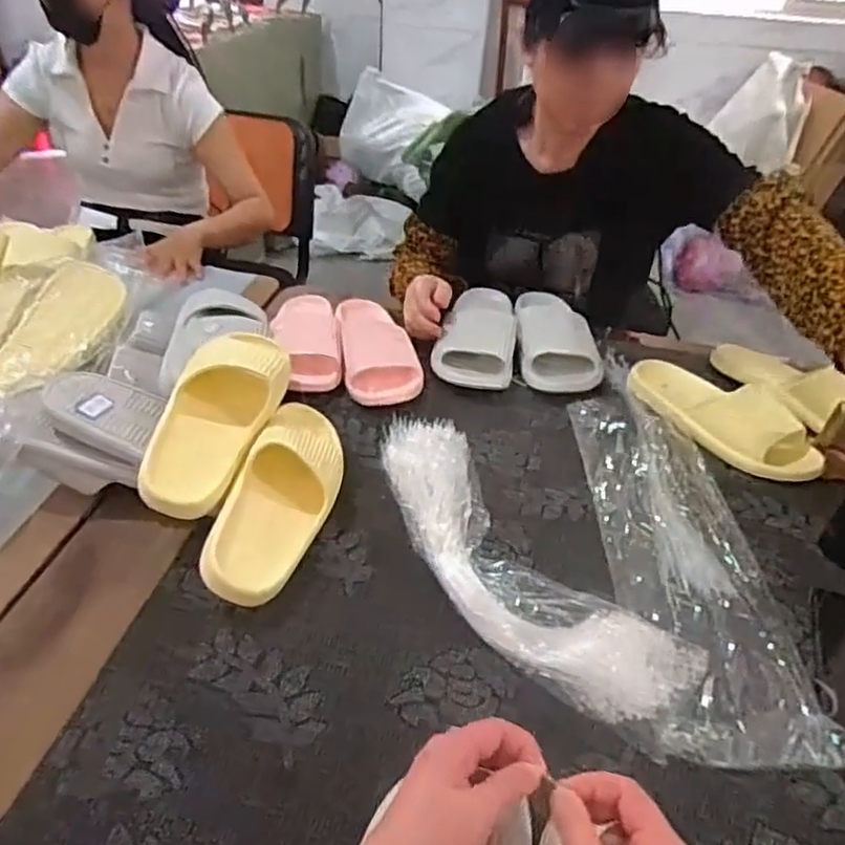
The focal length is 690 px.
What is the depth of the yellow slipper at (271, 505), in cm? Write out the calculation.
Opposite edges: (322, 415), (229, 602)
True size across the line of sight ~ 21.1 cm
Size in pixels = sqrt((322 - 229)**2 + (602 - 415)**2) = 209 px
Distance = focal length * true size / size in pixels = 690 * 21.1 / 209 = 69.7 cm
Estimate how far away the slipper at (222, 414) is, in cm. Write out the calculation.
Opposite edges: (262, 335), (157, 512)
True size across the line of sight ~ 21.2 cm
Size in pixels = sqrt((262 - 157)**2 + (512 - 335)**2) = 206 px
Distance = focal length * true size / size in pixels = 690 * 21.2 / 206 = 71.0 cm
